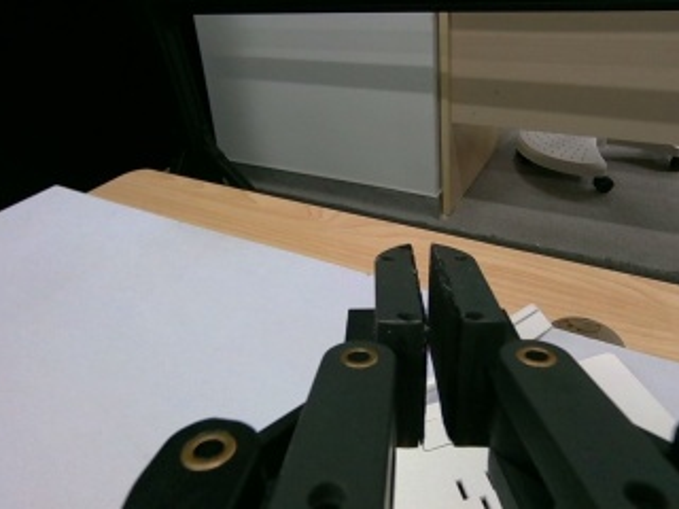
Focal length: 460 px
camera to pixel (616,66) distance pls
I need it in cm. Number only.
103.1
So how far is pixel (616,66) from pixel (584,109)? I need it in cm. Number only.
11.7
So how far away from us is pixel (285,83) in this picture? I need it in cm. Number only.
150.2
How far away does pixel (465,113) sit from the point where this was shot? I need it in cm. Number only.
127.8
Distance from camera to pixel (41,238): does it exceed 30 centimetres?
Yes.
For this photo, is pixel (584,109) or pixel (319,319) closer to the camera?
pixel (319,319)
